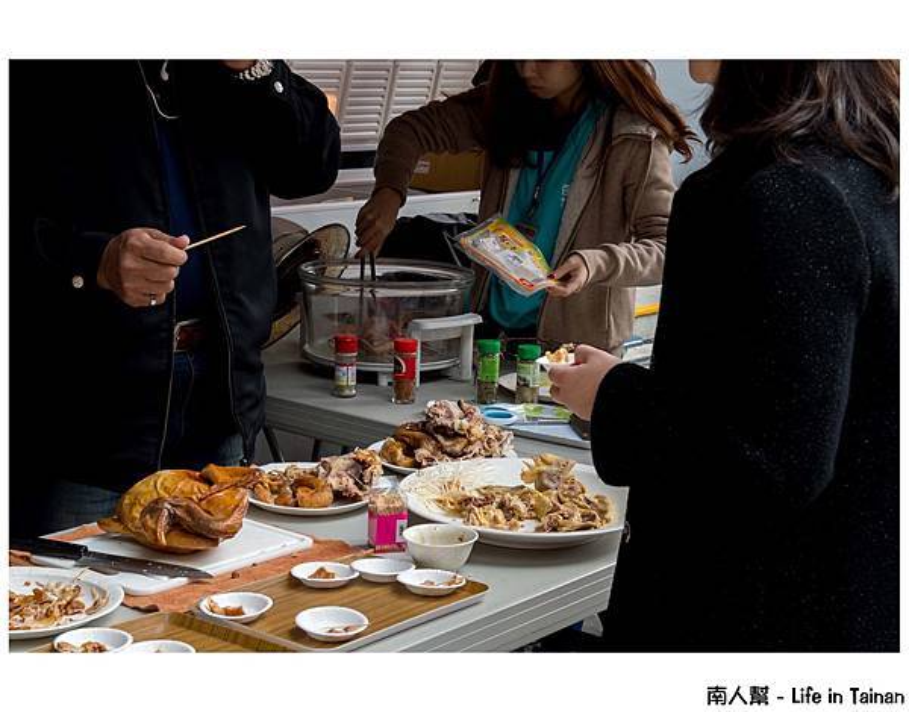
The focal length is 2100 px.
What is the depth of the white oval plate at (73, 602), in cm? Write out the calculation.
Edge pixels: (8, 598), (124, 598)
Actual size ≈ 13.4 cm
Size in the image = 124 − 8 = 116 px
Distance from the camera = focal length × actual size ÷ size in the image = 2100 × 13.4 ÷ 116 = 242.6 cm
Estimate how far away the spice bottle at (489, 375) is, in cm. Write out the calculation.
Edge pixels: (489, 338), (486, 404)
Actual size ≈ 10.4 cm
Size in the image = √((489 − 486)² + (404 − 338)²) = 66 px
Distance from the camera = focal length × actual size ÷ size in the image = 2100 × 10.4 ÷ 66 = 330.9 cm
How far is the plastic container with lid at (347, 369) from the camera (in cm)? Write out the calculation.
Edge pixels: (346, 333), (345, 397)
Actual size ≈ 10.5 cm
Size in the image = √((346 − 345)² + (397 − 333)²) = 64 px
Distance from the camera = focal length × actual size ÷ size in the image = 2100 × 10.5 ÷ 64 = 344.5 cm
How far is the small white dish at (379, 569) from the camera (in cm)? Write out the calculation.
Edge pixels: (351, 565), (414, 565)
Actual size ≈ 7.5 cm
Size in the image = 414 − 351 = 63 px
Distance from the camera = focal length × actual size ÷ size in the image = 2100 × 7.5 ÷ 63 = 250.0 cm
